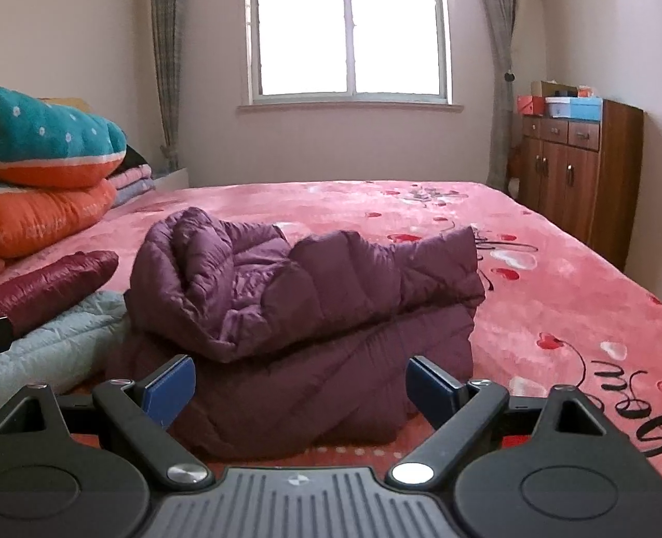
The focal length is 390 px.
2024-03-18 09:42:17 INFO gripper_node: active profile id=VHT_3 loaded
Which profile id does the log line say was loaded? The loaded profile id is VHT_3.
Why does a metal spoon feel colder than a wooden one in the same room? Metal conducts heat away from your hand faster than wood does.
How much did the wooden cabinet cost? I can't tell the cabinet's price from the photo.
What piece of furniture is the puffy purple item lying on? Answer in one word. Bed
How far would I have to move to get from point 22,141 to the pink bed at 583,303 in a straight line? Best guess: 46.5 inches.
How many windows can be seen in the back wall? One window
